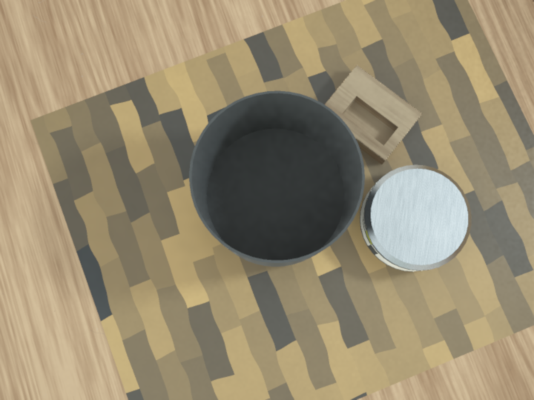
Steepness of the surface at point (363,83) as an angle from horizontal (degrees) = 0 degrees
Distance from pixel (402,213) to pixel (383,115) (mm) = 89 millimetres
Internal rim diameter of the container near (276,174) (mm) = 119 millimetres
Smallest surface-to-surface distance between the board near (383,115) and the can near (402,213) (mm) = 11 millimetres
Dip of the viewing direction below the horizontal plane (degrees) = 81 degrees
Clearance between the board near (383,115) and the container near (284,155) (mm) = 19 millimetres
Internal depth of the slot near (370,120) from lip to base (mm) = 14 millimetres
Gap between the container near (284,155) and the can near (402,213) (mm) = 12 millimetres
